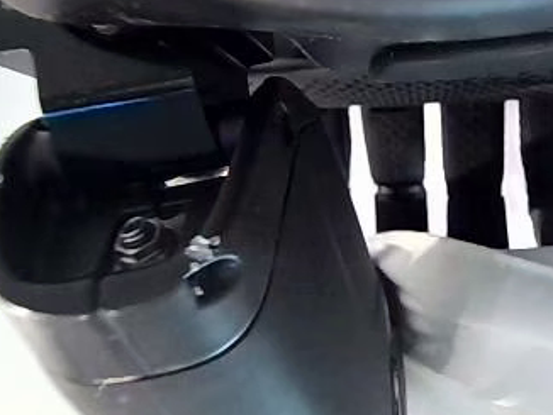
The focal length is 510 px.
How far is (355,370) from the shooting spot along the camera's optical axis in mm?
74

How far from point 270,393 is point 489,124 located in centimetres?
8.3

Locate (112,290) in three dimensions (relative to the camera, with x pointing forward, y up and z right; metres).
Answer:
(0.055, -0.008, -0.016)

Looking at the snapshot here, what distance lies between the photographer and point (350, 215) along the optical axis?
7.4 cm

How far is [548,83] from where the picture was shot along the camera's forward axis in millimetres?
73

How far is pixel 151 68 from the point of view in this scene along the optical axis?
0.06 m

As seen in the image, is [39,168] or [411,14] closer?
[411,14]

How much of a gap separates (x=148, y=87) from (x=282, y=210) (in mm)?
20

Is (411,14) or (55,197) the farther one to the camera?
(55,197)

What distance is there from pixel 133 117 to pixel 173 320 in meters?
0.02

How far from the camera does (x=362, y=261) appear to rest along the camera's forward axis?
0.07 meters

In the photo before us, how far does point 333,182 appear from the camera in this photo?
70 millimetres

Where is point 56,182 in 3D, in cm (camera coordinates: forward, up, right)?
(6.6, 0.3, -2.5)

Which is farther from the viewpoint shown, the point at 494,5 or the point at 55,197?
the point at 55,197

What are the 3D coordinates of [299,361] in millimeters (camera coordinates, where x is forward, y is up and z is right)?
(64, -19, 3)

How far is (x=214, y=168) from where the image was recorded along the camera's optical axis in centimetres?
6.3

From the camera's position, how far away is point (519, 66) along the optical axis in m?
0.06

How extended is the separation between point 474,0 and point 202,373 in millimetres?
47

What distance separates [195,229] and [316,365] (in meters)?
0.02

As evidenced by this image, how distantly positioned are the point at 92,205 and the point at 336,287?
3.1 cm

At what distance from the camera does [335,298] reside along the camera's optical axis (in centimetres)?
6.8
